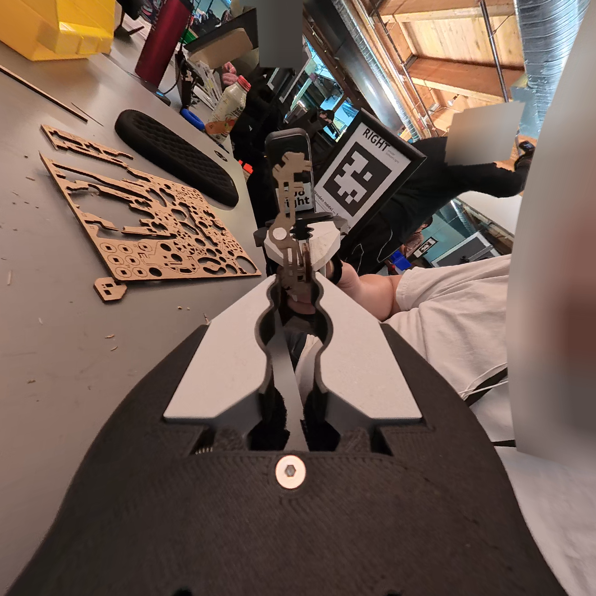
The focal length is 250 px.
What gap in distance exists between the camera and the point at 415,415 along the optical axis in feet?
0.211

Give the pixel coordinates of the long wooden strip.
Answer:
(287,206)

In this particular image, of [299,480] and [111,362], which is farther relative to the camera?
[111,362]

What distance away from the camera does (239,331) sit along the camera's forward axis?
0.092 metres

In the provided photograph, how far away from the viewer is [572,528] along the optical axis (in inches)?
7.48

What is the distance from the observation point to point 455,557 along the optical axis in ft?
0.131

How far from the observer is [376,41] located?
4760 mm

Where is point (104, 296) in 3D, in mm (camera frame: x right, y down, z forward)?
(-126, -1, 162)

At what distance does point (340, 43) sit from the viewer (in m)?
4.981

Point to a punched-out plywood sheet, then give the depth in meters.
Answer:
(145, 225), 0.239 meters

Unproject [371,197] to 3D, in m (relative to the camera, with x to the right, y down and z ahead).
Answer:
(0.202, -0.278, 0.692)

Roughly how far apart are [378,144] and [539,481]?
732 mm

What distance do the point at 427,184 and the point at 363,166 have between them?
383 millimetres

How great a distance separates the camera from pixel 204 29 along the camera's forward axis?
9.224 ft

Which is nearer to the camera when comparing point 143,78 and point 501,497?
point 501,497

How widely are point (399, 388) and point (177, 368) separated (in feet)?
0.219

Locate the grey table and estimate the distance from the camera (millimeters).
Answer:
(58, 338), 133 millimeters

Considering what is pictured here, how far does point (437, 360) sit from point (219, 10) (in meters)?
7.296

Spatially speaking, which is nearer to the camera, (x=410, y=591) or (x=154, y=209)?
(x=410, y=591)

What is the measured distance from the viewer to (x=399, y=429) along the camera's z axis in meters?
0.062
